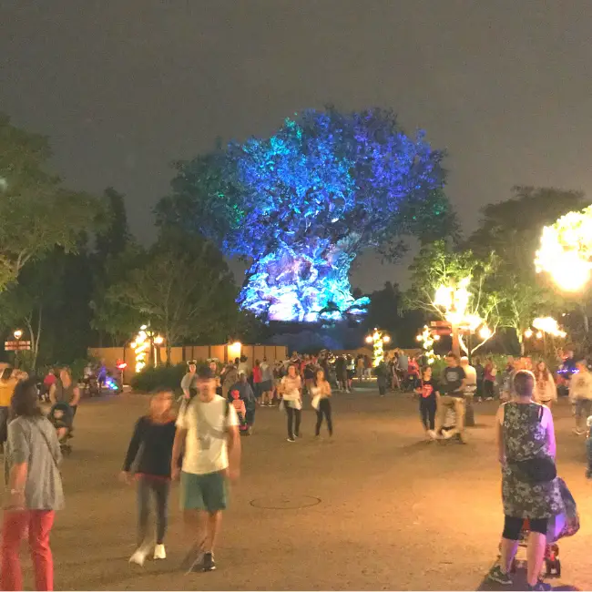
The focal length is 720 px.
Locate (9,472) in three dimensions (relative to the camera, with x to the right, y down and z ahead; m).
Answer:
(-1.93, 1.19, 4.83)

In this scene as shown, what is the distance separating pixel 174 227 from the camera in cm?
4644

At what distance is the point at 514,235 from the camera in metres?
42.1

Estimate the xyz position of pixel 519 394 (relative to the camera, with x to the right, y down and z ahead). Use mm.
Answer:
(1660, 734, 5316)

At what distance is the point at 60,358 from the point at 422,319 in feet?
99.5

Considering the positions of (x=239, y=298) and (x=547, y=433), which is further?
(x=239, y=298)

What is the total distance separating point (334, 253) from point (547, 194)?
17.4m

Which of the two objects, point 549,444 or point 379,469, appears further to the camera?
point 379,469

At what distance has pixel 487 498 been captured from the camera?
852 centimetres

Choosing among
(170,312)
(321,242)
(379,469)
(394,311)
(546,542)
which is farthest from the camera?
(394,311)

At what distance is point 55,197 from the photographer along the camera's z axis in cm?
2725

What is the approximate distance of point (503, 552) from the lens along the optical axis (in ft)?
17.5

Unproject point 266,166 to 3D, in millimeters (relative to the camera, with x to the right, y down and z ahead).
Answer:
(-1952, -8560, 47219)

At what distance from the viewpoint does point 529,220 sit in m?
52.9

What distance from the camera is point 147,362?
116 feet

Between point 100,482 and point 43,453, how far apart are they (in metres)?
5.57

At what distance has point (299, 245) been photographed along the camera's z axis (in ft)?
157

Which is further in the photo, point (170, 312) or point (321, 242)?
point (321, 242)

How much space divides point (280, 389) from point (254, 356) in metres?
24.2

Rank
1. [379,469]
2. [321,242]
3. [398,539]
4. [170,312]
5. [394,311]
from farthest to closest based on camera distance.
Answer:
[394,311] → [321,242] → [170,312] → [379,469] → [398,539]

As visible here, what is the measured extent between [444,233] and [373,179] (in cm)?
797

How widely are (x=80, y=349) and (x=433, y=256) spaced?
25.4 metres

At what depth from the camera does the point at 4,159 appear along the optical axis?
24359mm
